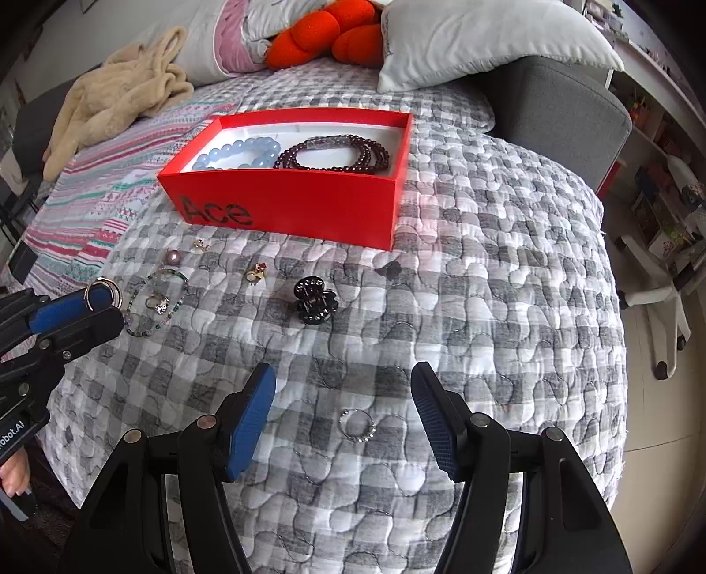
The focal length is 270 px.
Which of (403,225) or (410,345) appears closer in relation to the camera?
(410,345)

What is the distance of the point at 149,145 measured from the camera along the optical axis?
0.433 metres

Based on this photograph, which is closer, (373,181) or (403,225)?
(373,181)

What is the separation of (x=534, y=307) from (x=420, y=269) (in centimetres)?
8.3

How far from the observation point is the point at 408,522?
3.74 inches

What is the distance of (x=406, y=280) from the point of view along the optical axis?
0.162m

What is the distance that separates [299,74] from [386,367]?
0.650 metres

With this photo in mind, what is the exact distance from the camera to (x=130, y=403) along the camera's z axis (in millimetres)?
128

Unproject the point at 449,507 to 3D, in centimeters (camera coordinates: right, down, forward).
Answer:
(5.1, 10.3, 9.7)

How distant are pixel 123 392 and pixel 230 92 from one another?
752mm

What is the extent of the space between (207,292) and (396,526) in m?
0.182

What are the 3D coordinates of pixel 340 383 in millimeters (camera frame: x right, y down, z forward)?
(-3, 44, 135)

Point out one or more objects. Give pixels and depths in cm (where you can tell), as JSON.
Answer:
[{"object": "grey armrest", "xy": [564, 115]}, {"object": "orange plush", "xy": [326, 35]}, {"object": "cream garment", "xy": [118, 97]}, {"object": "beaded necklace", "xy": [176, 273]}, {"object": "small silver ring", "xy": [357, 424]}, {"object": "grey checked quilt", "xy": [485, 309], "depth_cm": 14.9}]

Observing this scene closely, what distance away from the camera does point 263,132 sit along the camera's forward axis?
0.200 m

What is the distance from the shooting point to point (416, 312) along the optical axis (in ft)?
0.496

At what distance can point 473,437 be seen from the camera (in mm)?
68

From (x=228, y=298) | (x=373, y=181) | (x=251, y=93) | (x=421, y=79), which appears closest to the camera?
(x=373, y=181)

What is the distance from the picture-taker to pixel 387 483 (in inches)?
4.20
